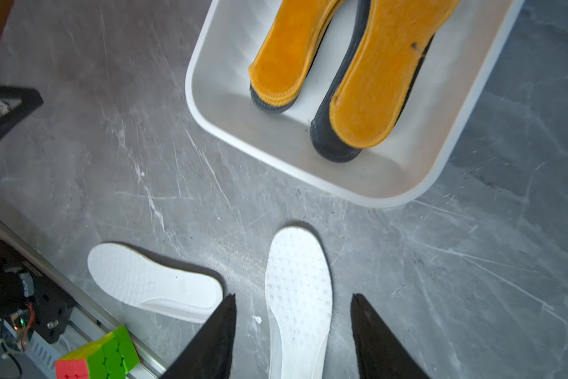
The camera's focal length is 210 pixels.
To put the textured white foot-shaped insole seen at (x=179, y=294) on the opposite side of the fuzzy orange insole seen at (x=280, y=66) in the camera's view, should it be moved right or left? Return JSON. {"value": "right"}
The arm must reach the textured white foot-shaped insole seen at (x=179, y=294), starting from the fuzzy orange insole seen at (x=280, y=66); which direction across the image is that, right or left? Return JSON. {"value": "left"}
